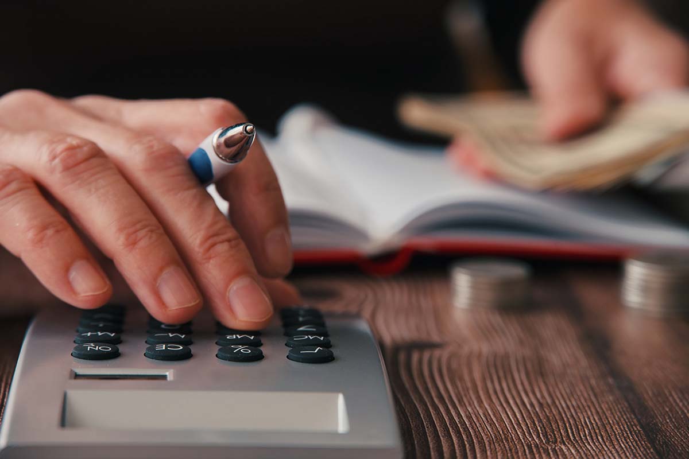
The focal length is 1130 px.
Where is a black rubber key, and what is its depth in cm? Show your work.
Pixel: (310, 354)
Opposite edges: (287, 354), (334, 356)
Size in pixels = √((334 - 287)² + (356 - 354)²) = 47 px
Physical size ≈ 1.5 cm
Depth = focal length × physical size / size in pixels = 1130 × 1.5 / 47 = 36.1 cm
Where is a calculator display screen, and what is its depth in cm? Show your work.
Pixel: (204, 409)
Opposite edges: (64, 407), (345, 411)
Size in pixels = √((345 - 64)² + (411 - 407)²) = 281 px
Physical size ≈ 8.1 cm
Depth = focal length × physical size / size in pixels = 1130 × 8.1 / 281 = 32.6 cm
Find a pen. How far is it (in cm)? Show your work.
Pixel: (221, 152)
Opposite edges: (195, 175), (252, 124)
Size in pixels = √((252 - 195)² + (175 - 124)²) = 76 px
Physical size ≈ 2.6 cm
Depth = focal length × physical size / size in pixels = 1130 × 2.6 / 76 = 38.7 cm
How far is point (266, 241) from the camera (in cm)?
41.0
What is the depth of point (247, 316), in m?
0.381
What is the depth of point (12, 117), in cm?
42.9
